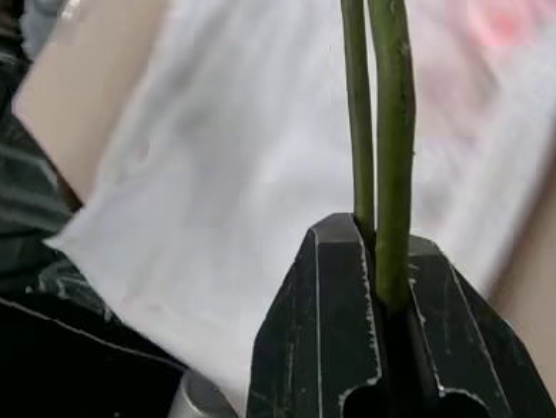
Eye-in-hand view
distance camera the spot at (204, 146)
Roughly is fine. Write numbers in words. thirty-six centimetres
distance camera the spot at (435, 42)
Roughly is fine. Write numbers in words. twenty-four centimetres
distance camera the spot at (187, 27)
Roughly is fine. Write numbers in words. forty-three centimetres
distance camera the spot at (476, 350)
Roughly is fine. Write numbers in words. six centimetres
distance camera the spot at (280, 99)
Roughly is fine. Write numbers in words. thirty-two centimetres
